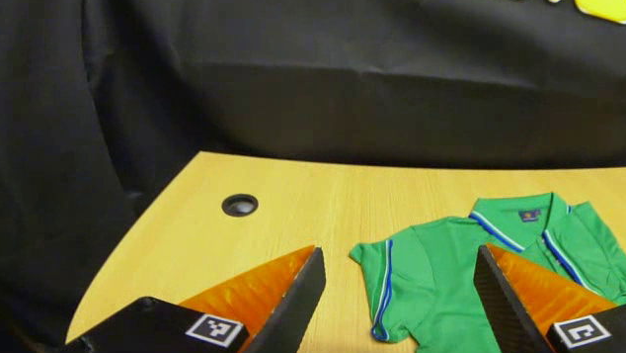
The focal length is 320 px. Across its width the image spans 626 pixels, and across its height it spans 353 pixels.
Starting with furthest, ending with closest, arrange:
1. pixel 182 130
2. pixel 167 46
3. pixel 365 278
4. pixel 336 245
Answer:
pixel 182 130 → pixel 167 46 → pixel 336 245 → pixel 365 278

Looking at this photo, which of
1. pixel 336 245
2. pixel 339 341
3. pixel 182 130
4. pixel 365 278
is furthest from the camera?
pixel 182 130

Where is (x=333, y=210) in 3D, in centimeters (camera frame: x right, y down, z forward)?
(2.6, 5.2, 42.9)

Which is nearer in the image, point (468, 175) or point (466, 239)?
point (466, 239)

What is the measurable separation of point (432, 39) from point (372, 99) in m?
0.137

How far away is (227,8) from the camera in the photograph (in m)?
0.414

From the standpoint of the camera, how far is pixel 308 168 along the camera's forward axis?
1.704 feet

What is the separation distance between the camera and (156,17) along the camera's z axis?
0.428 metres

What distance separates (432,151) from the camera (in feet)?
1.610

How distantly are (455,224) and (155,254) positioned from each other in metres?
0.388

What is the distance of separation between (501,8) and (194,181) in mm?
563

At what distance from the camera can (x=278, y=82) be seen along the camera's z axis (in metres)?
0.467

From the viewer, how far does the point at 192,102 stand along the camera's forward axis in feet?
1.687

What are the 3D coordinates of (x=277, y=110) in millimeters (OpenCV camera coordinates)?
(-59, -116, 495)

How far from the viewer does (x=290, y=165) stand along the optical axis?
0.528 m

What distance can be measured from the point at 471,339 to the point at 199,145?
53.6 cm

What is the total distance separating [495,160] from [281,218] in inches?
14.61

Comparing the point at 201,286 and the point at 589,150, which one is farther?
the point at 589,150

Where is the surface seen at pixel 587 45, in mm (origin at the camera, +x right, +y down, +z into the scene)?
(435, -233, 323)

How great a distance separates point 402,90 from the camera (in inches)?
17.23

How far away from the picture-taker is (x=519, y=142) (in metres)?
0.452

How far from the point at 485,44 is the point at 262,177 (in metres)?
0.415
